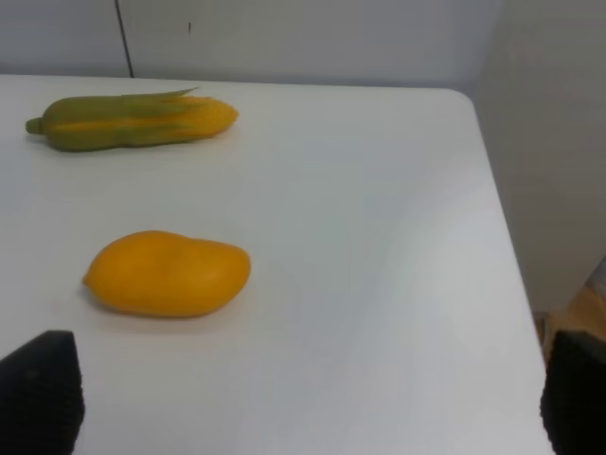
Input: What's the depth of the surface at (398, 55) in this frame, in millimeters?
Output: approx. 640 millimeters
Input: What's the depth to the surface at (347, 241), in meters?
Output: approx. 0.498 meters
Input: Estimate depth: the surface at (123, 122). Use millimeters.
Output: approx. 541 millimeters
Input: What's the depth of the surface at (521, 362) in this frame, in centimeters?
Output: approx. 42.5 centimeters
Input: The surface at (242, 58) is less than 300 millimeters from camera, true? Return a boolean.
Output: false
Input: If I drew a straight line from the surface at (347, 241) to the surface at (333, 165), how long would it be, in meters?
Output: approx. 0.098 meters
